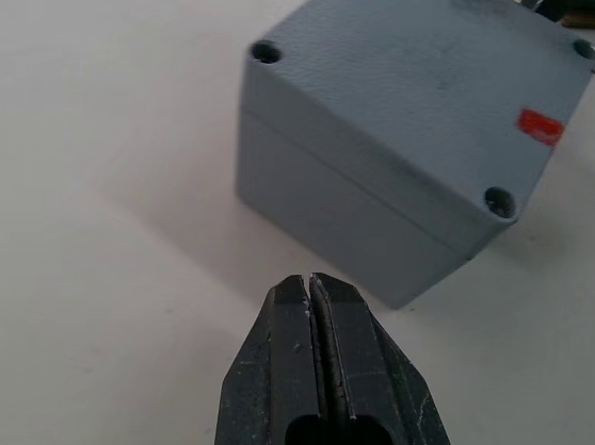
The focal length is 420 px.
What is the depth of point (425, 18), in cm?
11.5
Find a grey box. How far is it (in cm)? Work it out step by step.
Pixel: (402, 121)
Edge pixels: (251, 48), (529, 194)
Apparent size = √((529 - 251)² + (194 - 48)²) = 314 px
Real size ≈ 7.3 cm
Depth = focal length · real size / apparent size = 420 · 7.3 / 314 = 9.8 cm
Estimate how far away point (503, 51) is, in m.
0.114
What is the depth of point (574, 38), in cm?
12.2
